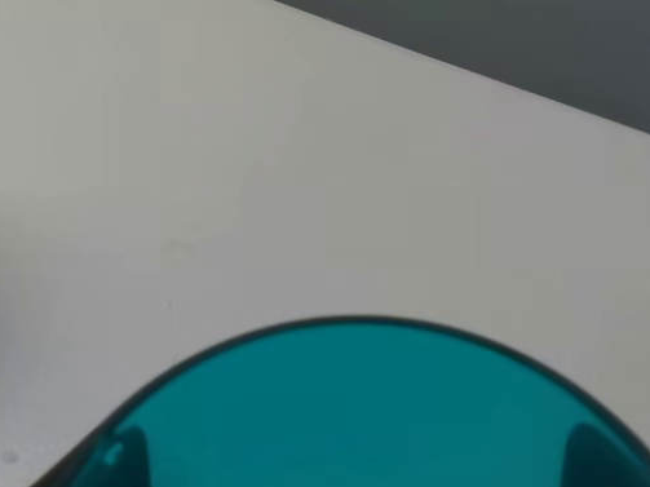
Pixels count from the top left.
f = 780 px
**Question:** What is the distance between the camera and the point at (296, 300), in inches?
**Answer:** around 9.7 inches

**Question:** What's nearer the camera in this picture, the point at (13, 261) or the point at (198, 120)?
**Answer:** the point at (13, 261)

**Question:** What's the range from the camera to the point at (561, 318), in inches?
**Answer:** around 9.6 inches

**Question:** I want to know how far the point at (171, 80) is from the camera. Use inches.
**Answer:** around 12.5 inches

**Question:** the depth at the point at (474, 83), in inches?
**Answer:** around 12.6 inches

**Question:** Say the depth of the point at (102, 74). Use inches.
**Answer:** around 12.6 inches

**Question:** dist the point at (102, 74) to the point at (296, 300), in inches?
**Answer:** around 5.5 inches

